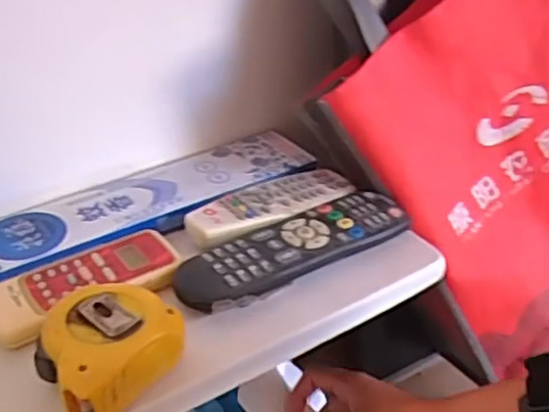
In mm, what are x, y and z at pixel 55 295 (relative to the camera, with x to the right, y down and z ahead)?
(-143, 59, 440)

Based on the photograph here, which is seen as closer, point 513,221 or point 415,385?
point 513,221

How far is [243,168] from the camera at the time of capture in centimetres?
57.5

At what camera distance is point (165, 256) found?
47.9 centimetres

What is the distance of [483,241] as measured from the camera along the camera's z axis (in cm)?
58.4

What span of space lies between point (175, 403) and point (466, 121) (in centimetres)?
33.0

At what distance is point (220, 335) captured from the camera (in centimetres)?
43.9

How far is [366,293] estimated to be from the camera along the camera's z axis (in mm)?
484

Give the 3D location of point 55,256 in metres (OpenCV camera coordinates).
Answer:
(-0.152, 0.035, 0.468)

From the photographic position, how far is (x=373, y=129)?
1.769 ft

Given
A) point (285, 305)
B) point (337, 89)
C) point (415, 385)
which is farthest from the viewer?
point (415, 385)

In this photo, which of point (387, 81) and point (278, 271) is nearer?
point (278, 271)

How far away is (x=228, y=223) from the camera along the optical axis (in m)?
0.500

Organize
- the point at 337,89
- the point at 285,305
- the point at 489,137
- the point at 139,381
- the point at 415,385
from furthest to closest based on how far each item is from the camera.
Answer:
the point at 415,385 → the point at 489,137 → the point at 337,89 → the point at 285,305 → the point at 139,381

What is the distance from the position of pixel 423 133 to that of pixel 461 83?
0.165 ft

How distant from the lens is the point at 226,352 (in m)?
0.431

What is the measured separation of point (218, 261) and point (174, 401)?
10.3 centimetres

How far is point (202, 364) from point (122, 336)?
60mm

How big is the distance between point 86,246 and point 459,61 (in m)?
0.321

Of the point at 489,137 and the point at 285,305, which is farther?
the point at 489,137

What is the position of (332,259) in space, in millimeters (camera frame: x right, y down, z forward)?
(41, 38, 492)

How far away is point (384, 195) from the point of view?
55.1cm

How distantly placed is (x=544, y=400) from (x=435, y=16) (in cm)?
28.3
